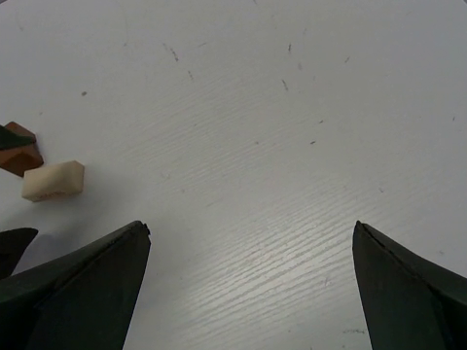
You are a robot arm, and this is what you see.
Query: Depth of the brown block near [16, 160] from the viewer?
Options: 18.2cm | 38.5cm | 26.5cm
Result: 38.5cm
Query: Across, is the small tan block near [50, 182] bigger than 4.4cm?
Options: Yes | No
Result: No
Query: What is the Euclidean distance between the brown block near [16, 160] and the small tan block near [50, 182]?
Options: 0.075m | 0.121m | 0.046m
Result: 0.046m
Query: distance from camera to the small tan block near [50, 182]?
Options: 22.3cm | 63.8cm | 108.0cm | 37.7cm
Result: 37.7cm
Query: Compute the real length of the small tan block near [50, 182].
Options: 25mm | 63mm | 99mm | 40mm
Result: 63mm
